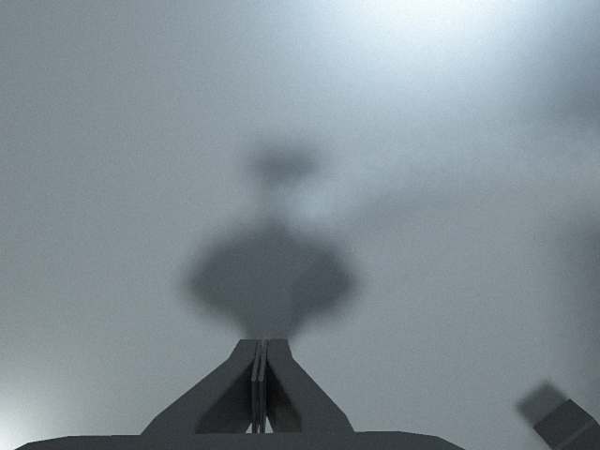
How far is point (x=21, y=247) from me, looking through this camera?
(A) 8.8 cm
(B) 17.2 cm
Answer:
B
How far is the block at (x=569, y=428) from me, looking through this camera?
(A) 17.7 cm
(B) 9.5 cm
(C) 5.2 cm
Answer:
A
How far is point (x=502, y=423) from me, looking through this camera?
(A) 46.6 cm
(B) 19.0 cm
(C) 29.7 cm
Answer:
B
How far is point (x=469, y=292) from me, looking through this camera?
(A) 9.5 cm
(B) 18.1 cm
(C) 4.9 cm
Answer:
B
